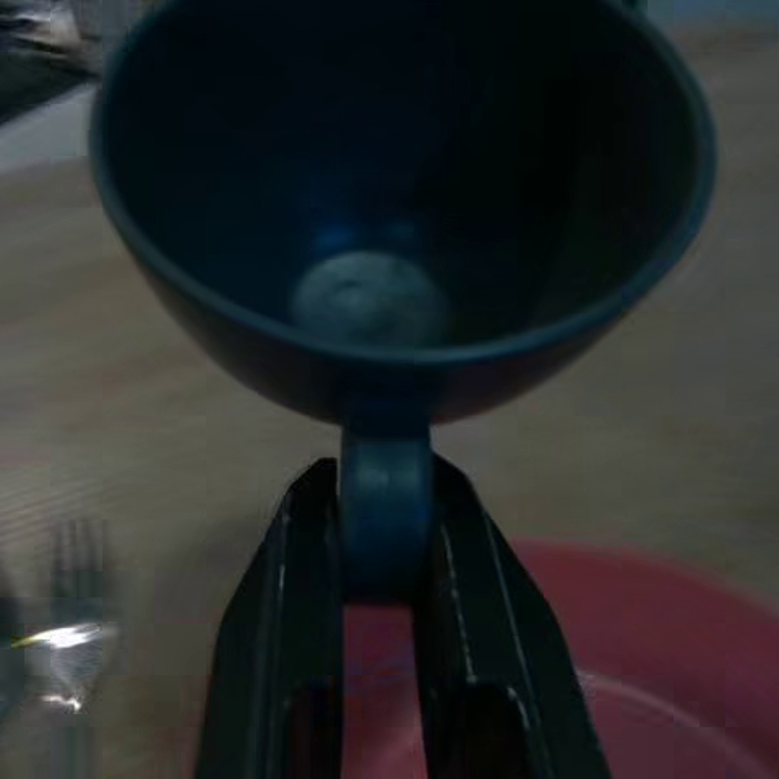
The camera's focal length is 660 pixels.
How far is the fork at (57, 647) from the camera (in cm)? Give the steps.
Actual size ≈ 2.9 cm
Edge pixels: (22, 641), (110, 656)
Size in pixels = √((110 − 22)² + (656 − 641)²) = 89 px
Depth = focal length × actual size ÷ size in pixels = 660 × 2.9 ÷ 89 = 21.5 cm
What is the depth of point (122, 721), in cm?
18.8
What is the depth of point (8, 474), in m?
0.25
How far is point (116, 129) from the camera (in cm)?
9.5
